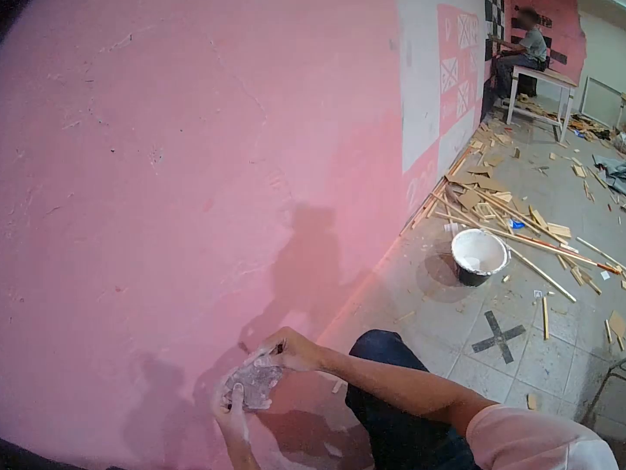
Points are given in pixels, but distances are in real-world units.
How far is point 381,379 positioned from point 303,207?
0.577m

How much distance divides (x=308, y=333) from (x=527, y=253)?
1370 millimetres

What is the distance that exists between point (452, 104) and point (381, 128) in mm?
1009

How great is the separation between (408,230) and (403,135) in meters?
0.637

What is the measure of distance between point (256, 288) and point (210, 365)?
11.47 inches

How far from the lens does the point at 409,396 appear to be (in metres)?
0.359

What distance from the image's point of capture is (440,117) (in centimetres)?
144.5

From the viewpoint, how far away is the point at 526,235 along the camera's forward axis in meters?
1.325

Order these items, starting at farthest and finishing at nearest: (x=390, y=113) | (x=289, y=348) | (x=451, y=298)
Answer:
1. (x=451, y=298)
2. (x=390, y=113)
3. (x=289, y=348)

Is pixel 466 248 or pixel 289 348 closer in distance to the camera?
pixel 289 348

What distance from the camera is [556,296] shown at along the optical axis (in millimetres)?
974

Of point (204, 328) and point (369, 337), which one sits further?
point (204, 328)

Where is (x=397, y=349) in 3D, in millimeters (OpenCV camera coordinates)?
(170, 236, 493)

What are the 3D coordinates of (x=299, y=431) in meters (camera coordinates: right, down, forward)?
(-0.101, 0.928, 1.020)

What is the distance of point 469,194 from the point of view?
1.665 m

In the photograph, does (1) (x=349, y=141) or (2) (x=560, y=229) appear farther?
(2) (x=560, y=229)

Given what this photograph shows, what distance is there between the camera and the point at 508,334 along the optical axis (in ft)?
3.172

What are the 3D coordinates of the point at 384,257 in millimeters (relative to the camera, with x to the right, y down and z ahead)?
(404, 124, 1465)

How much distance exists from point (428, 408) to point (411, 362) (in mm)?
131

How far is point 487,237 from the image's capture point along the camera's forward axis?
3.982 ft

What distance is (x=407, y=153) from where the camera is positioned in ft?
4.126

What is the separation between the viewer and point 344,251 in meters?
1.146

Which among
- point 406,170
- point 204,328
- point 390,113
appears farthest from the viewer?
point 406,170
